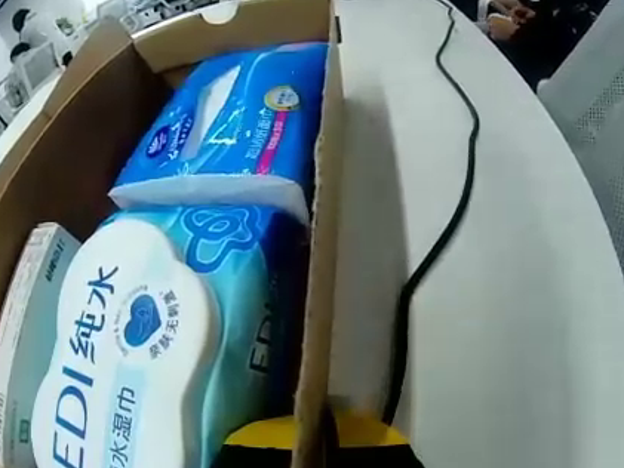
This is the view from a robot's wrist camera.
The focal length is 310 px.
The image puts point (520, 313) at a depth of 5 inches.
Point (160, 271) appears at a camera distance of 3 inches.
A string stretched from point (300, 169) to point (145, 102) would measure 6 inches.
From where the picture was taken, point (67, 341) is about 3 inches away.
In camera coordinates, point (563, 299) has a depth of 5 inches.
Point (145, 102) is at a depth of 8 inches.
Of point (300, 169) and point (390, 61), the camera is closer to point (300, 169).
